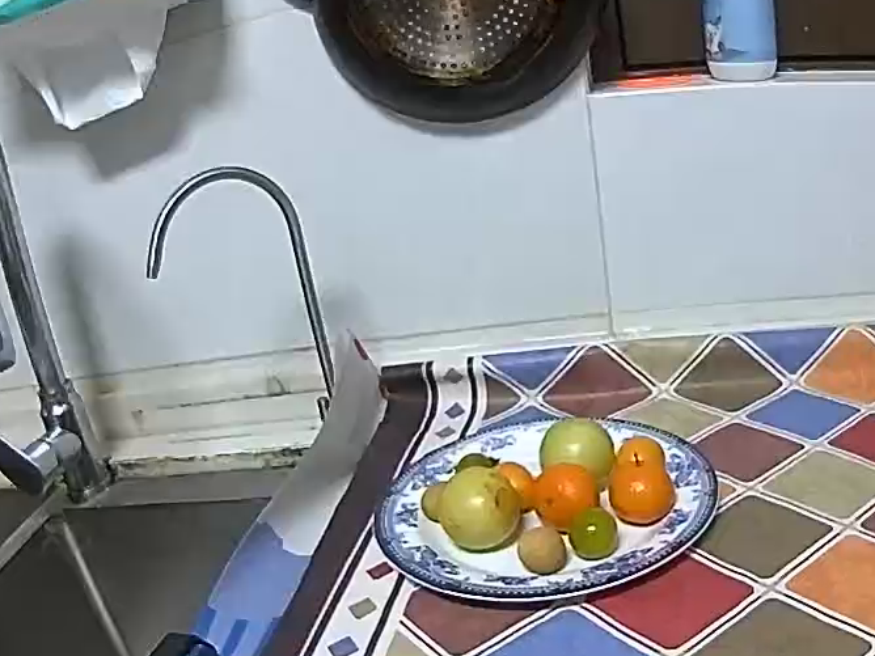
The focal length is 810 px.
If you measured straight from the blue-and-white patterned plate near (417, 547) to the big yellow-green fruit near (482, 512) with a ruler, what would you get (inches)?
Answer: 2.1
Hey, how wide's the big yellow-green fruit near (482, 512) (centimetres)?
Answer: 4.9
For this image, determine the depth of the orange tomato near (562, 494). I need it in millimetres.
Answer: 482
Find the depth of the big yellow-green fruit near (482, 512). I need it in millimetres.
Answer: 468
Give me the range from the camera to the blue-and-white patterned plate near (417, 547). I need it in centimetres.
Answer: 48.5
